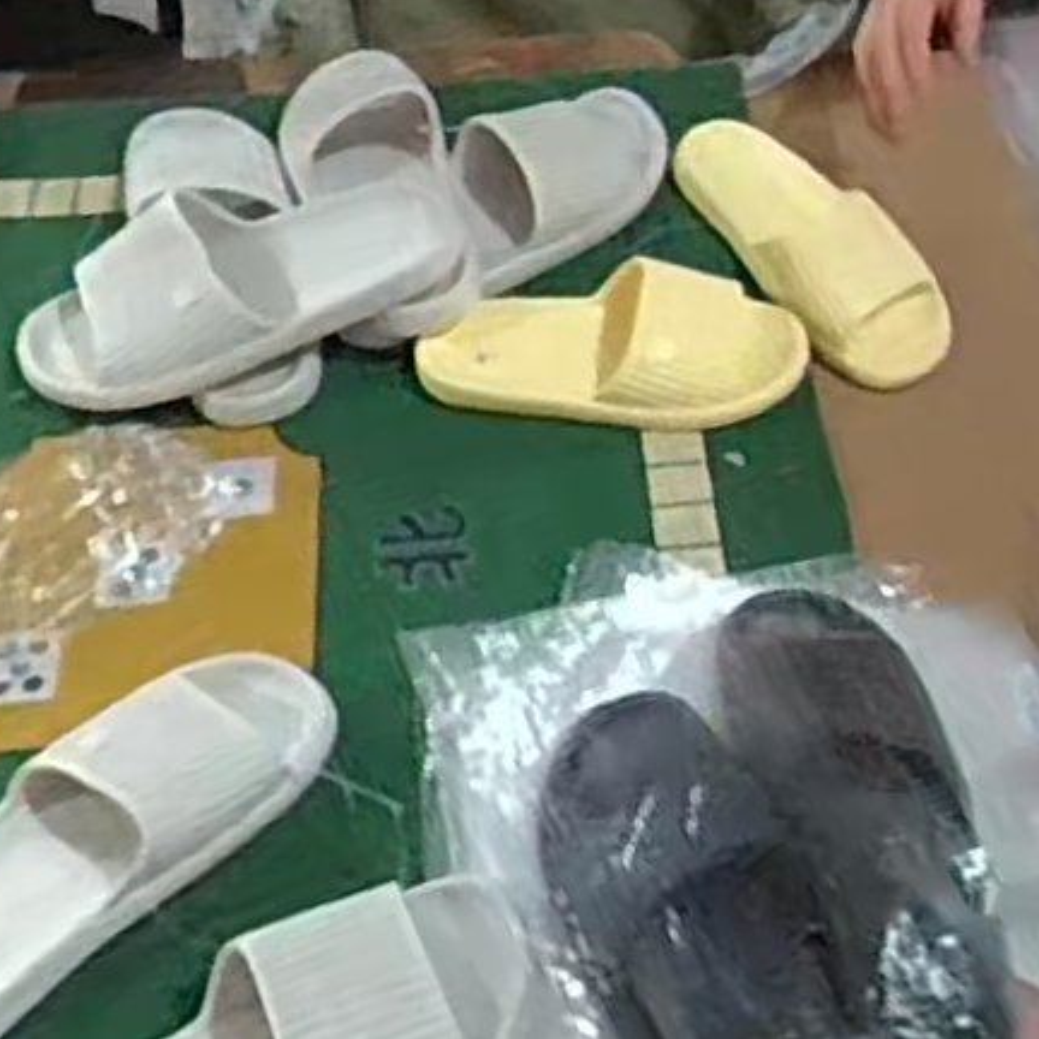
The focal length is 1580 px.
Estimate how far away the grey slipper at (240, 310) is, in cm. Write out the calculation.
Edges: (19, 367), (440, 184)
True span parallel to the image plane ≈ 29.3 cm
Apparent span = √((440 − 19)² + (367 − 184)²) = 459 px
Depth = focal length × true span ÷ apparent span = 1580 × 29.3 ÷ 459 = 100.9 cm
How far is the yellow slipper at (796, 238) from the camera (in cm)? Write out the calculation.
Edges: (707, 120), (931, 374)
True span parallel to the image plane ≈ 23.4 cm
Apparent span = √((931 − 707)² + (374 − 120)²) = 339 px
Depth = focal length × true span ÷ apparent span = 1580 × 23.4 ÷ 339 = 109.1 cm
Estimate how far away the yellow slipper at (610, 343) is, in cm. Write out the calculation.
Edges: (422, 338), (803, 383)
True span parallel to the image plane ≈ 24.6 cm
Apparent span = √((803 − 422)² + (383 − 338)²) = 384 px
Depth = focal length × true span ÷ apparent span = 1580 × 24.6 ÷ 384 = 101.2 cm
